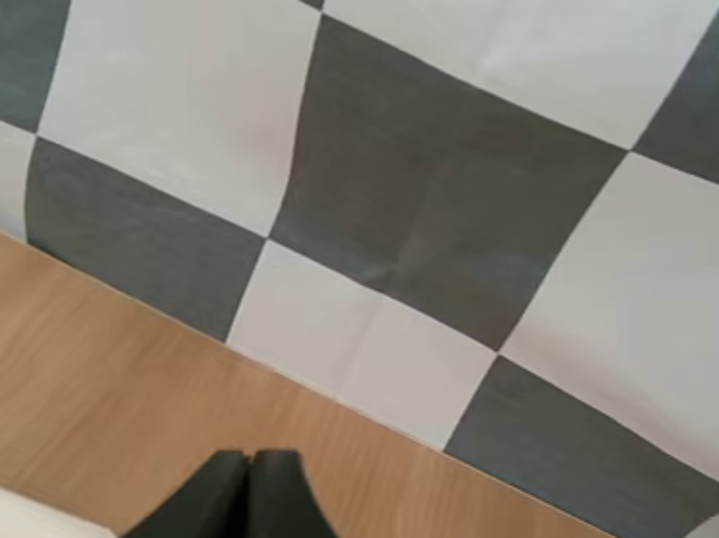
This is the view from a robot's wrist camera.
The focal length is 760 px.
the surface at (527, 206) depth from viewpoint: 378 mm
Euclidean distance the surface at (290, 210) to the surface at (337, 381): 120 mm
the surface at (403, 255) range from camera: 428 mm
measured depth of the surface at (362, 150): 393 mm
camera range to the surface at (290, 210): 439 mm
depth to the surface at (102, 78): 430 mm
the surface at (527, 206) to the surface at (362, 150) dist: 89 mm
